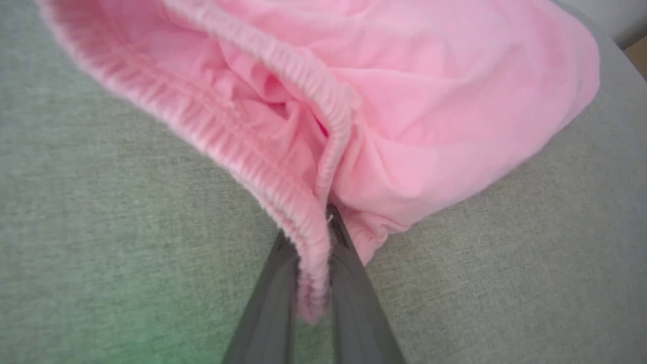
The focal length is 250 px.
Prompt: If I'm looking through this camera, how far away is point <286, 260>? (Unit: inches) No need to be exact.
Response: 3 in

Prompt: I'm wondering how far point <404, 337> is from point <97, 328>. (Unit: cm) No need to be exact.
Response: 10 cm

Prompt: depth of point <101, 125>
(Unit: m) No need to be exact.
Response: 0.09 m

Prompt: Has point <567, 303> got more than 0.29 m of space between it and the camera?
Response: no

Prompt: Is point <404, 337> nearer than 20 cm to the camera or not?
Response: yes

